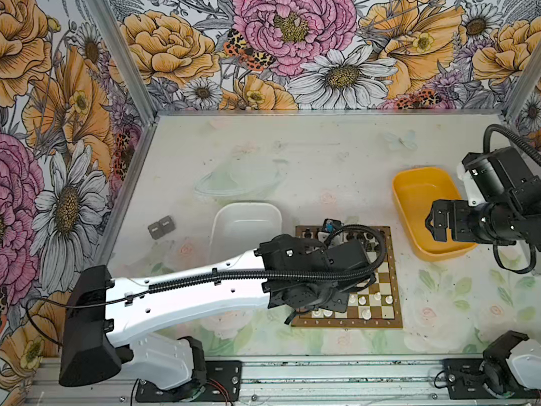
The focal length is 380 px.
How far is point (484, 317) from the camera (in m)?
0.837
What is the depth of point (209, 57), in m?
1.123
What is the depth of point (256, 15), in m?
1.025
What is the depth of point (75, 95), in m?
0.896
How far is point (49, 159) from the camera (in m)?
0.811
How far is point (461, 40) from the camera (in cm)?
109.3
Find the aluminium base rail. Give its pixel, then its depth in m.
(268, 382), 0.766 m
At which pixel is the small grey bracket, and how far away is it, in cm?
(166, 224), 96.0 cm
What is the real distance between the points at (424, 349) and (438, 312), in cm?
8.6
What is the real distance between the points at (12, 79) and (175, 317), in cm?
58.8
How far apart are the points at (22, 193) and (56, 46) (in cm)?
32.8
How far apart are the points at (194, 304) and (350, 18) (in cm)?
83.9
